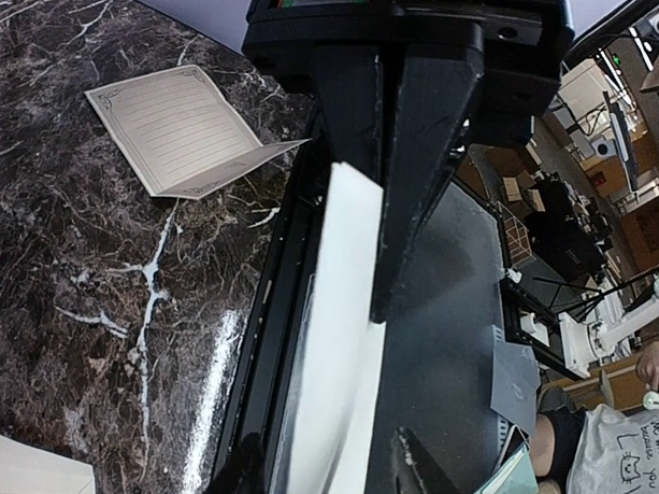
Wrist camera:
- Length of the straight line joining the plain cream sheet located at x=340, y=347 and the spot at x=137, y=5? Reply in plain English.
- The Euclidean distance from the plain cream sheet located at x=340, y=347 to the spot at x=137, y=5 measures 65.9 centimeters.
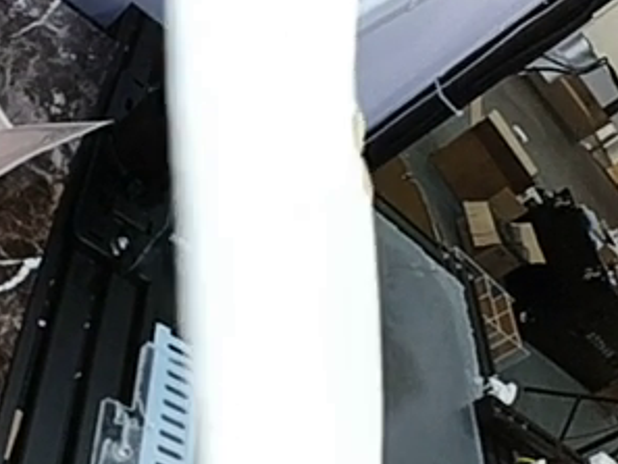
- Length of the straight line joining the spot at x=460, y=286 and the spot at x=5, y=98? Reply in plain English.
- The Euclidean distance from the spot at x=460, y=286 to the spot at x=5, y=98 measures 63.1 centimeters.
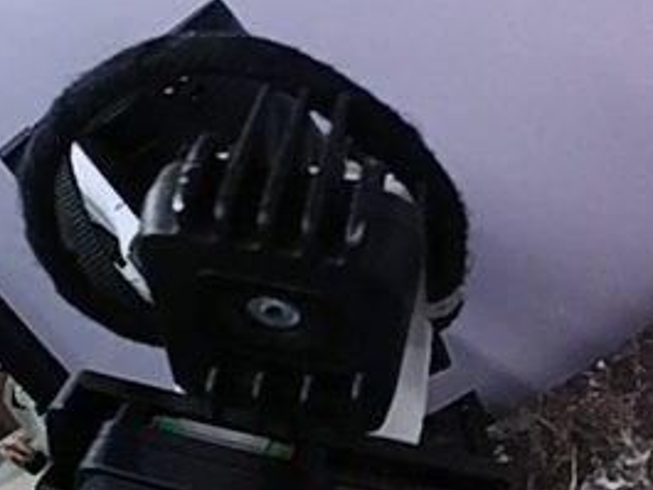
- Length of the straight line joining the spot at x=166, y=200 and the spot at x=16, y=25? Reply in plain English.
- The Euclidean distance from the spot at x=166, y=200 to the spot at x=16, y=25 measures 54.4 centimeters.
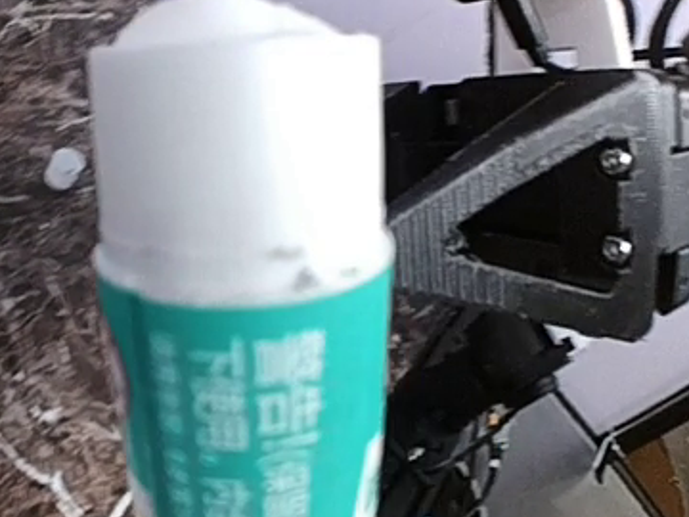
- Length of the straight line joining the spot at x=29, y=41 and the teal glue stick located at x=245, y=385? Reply in plain English.
- The Euclidean distance from the spot at x=29, y=41 to the teal glue stick located at x=245, y=385 measures 61.4 centimeters.
